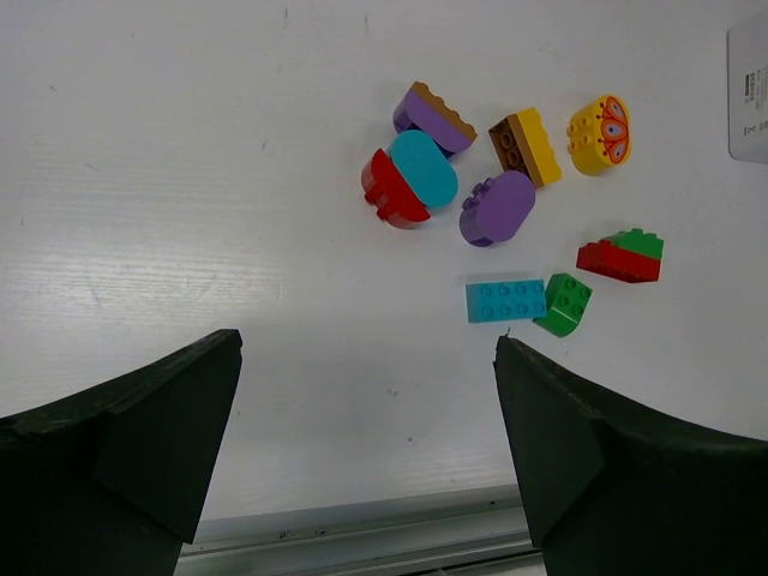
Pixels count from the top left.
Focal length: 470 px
In the camera image, which side of the red studded plastic brick @ (601,258), left or right, is the one farther from the gripper?
=> right
Pulling the red studded plastic brick @ (601,258) to centre it in the picture: is the trailing edge its right or left side?
=> right
With the gripper at the image centre, which of its sides is more likely to bump the green brick @ (569,294), left or right?
=> right
